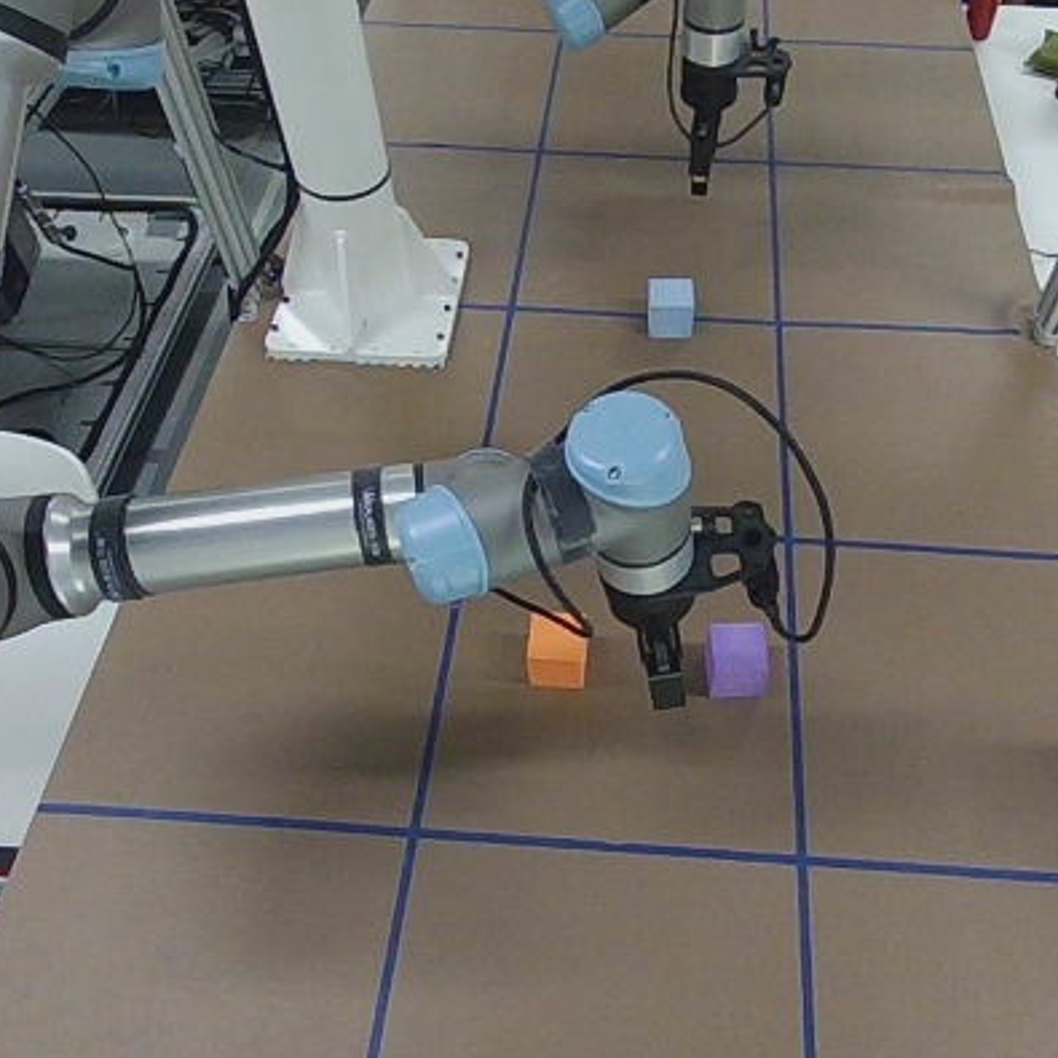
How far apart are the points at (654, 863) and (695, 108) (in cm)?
93.5
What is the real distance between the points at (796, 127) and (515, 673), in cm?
119.3
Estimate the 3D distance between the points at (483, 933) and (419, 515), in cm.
51.4
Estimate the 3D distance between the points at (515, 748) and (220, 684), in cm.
34.5
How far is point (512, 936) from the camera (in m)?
0.96
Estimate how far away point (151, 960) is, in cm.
94.8
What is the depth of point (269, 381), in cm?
139.1
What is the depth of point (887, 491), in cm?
127.9
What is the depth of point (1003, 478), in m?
1.29
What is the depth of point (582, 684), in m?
1.11
